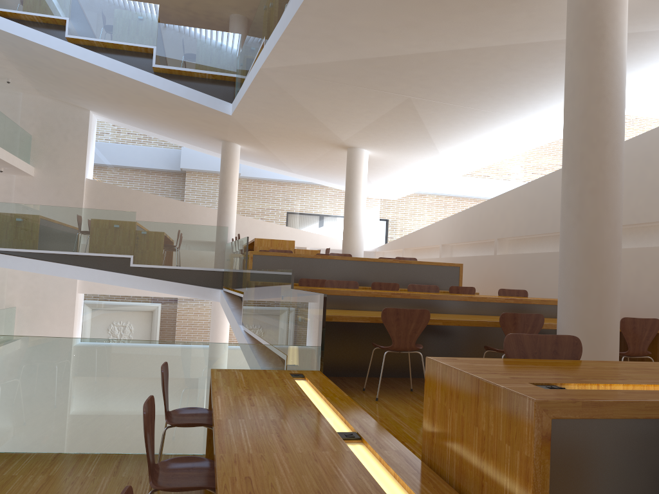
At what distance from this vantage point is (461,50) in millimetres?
6097

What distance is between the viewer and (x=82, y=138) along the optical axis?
13987 millimetres

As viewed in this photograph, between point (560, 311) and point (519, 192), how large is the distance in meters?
4.62

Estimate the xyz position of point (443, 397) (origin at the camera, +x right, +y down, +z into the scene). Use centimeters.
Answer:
(41, 54, 204)

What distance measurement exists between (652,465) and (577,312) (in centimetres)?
273

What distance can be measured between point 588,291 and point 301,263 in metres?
4.54

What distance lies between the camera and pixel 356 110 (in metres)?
8.68

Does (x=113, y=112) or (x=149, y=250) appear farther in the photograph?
(x=113, y=112)

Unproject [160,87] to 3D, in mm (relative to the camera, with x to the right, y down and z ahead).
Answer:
(-3026, -2865, 10222)

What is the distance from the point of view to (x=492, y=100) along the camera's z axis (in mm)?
7476

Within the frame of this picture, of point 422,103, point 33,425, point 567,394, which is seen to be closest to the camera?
point 567,394

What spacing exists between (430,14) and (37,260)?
7.74 meters

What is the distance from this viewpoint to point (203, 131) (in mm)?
12691

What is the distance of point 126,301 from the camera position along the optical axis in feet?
47.2

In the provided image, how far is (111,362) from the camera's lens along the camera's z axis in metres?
3.88

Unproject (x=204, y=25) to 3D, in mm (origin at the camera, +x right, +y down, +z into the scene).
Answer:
(-3073, -5444, 14013)

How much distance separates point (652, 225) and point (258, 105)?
601 centimetres

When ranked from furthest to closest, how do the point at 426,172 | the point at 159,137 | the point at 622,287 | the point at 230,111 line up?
the point at 159,137 → the point at 426,172 → the point at 230,111 → the point at 622,287

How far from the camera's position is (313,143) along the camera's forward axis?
1151cm

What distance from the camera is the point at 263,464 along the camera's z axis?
2.01 metres

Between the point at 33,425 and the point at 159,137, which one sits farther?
the point at 159,137

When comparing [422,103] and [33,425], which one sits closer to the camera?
[33,425]

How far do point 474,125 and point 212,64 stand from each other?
194 inches
